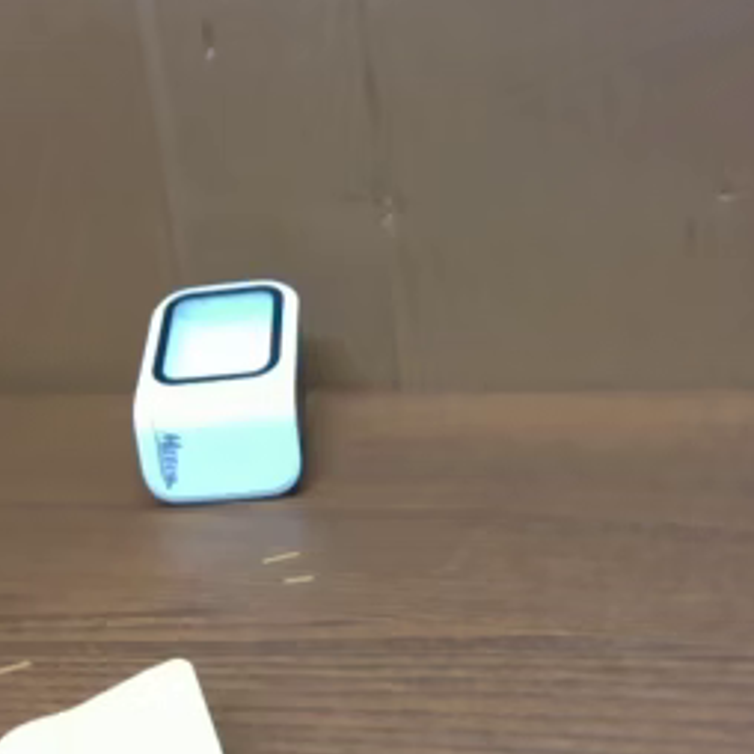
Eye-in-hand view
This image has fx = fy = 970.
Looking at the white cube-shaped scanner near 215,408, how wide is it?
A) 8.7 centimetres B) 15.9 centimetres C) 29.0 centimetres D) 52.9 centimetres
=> A
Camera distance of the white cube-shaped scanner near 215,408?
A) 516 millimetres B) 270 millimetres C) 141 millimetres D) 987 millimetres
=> A
